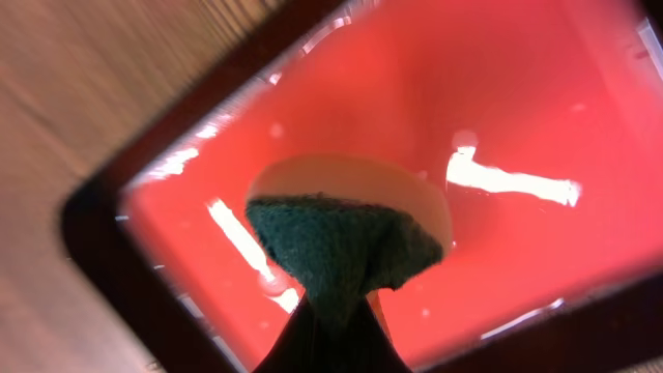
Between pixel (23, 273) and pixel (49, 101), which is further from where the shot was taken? pixel (23, 273)
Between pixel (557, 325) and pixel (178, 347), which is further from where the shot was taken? pixel (178, 347)
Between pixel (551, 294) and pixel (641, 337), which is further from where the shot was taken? pixel (551, 294)
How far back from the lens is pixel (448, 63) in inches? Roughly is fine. 6 inches
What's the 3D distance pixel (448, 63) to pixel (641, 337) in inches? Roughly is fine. 5 inches
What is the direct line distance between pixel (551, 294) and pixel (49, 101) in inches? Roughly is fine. 11 inches
